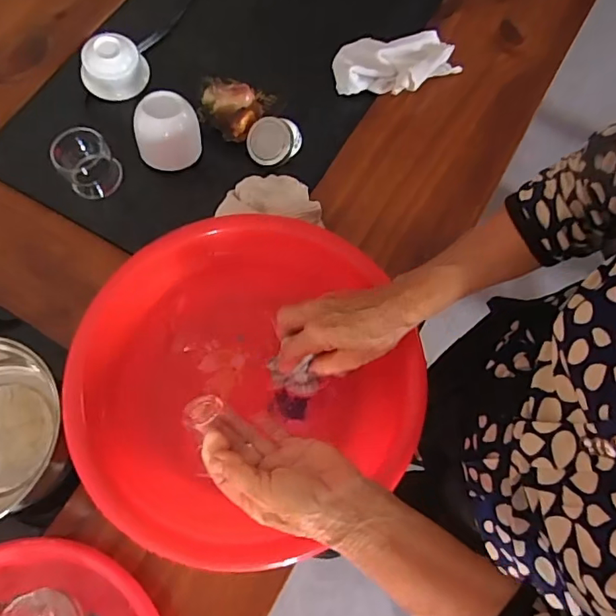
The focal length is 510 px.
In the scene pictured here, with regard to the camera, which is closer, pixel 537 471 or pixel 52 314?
pixel 537 471

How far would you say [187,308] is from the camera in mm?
519

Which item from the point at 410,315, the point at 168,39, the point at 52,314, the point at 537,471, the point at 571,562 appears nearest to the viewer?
the point at 571,562

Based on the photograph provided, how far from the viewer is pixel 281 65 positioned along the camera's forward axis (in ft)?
2.45

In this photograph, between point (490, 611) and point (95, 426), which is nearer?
point (490, 611)

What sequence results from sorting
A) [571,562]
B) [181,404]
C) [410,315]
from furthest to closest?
[181,404] → [410,315] → [571,562]

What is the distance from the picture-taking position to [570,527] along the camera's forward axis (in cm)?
30.0

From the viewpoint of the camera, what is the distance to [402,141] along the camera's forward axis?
0.63 m

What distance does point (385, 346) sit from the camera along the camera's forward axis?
0.41 m

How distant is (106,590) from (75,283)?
0.31 meters

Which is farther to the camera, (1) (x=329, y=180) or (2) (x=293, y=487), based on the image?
(1) (x=329, y=180)

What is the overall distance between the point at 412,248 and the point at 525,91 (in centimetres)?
28.0

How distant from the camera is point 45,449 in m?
0.48

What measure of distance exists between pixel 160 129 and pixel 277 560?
18.37 inches

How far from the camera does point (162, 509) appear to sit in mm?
421

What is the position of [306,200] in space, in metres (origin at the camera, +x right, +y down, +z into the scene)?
(-0.002, -0.122, 0.580)

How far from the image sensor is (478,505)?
0.43 metres

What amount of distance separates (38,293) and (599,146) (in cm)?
55.4

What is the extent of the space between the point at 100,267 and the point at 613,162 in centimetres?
50.2

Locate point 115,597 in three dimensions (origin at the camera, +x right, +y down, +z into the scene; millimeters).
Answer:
(-172, 258, 456)

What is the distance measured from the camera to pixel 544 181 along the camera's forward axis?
15.30 inches

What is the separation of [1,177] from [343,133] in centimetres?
42.5

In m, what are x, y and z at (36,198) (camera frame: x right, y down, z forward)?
(-0.323, -0.130, 0.610)
